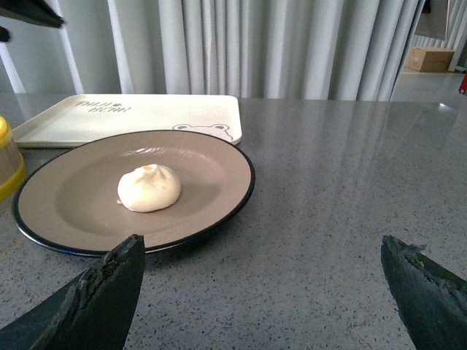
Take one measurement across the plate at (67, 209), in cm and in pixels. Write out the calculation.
True size ≈ 21.2 cm
Opposite edges: (13, 200), (253, 184)
Size in pixels = √((253 − 13)² + (200 − 184)²) = 241 px
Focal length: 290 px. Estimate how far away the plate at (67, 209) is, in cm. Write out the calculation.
Depth = focal length × true size / size in pixels = 290 × 21.2 / 241 = 25.5 cm
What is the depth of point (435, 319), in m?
0.076
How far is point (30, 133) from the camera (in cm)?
50.2
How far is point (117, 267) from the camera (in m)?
0.079
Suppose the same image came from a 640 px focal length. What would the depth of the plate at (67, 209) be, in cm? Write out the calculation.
Depth = focal length × true size / size in pixels = 640 × 21.2 / 241 = 56.3 cm
